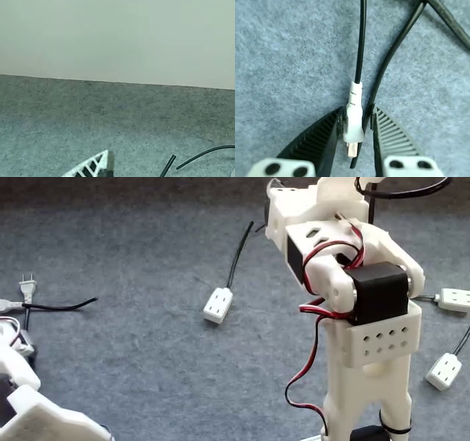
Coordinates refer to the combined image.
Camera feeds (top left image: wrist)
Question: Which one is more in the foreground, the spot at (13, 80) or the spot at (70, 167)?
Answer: spot at (70, 167)

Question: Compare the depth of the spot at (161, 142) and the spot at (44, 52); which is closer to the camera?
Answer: spot at (161, 142)

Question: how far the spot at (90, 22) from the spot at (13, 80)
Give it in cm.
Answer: 20.5

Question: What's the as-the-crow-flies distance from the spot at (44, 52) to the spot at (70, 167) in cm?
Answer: 22.0

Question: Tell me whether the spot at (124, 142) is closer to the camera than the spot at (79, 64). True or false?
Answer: True.

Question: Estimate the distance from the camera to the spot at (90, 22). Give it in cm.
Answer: 47.1

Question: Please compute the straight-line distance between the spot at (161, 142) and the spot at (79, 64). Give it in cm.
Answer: 20.9

